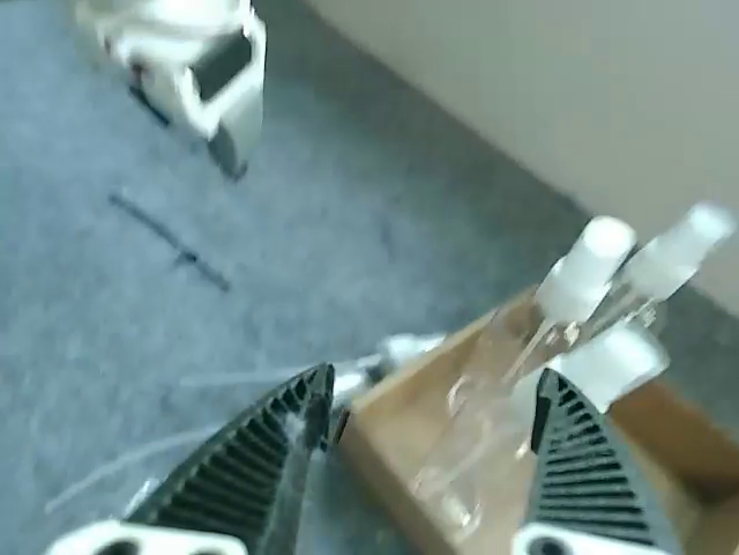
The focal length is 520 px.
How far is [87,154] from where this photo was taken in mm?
360

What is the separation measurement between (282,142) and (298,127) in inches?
1.11

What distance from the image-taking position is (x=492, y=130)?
1.616 feet

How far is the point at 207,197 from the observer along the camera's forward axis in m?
0.36

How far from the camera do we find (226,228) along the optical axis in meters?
0.34

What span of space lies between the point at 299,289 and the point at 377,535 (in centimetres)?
14.6

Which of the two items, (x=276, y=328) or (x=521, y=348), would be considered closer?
(x=521, y=348)

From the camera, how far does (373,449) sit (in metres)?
0.23

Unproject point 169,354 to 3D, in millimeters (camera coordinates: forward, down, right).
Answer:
(271, 39, -110)

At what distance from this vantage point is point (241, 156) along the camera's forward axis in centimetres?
23.8

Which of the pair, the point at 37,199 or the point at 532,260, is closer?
the point at 37,199

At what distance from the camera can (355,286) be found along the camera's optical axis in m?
0.33

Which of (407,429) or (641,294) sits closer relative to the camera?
(641,294)

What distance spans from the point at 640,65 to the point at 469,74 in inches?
6.16

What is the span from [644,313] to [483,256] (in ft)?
0.50

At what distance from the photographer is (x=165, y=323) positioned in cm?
28.3

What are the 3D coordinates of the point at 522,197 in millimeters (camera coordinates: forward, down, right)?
(443, -69, 119)
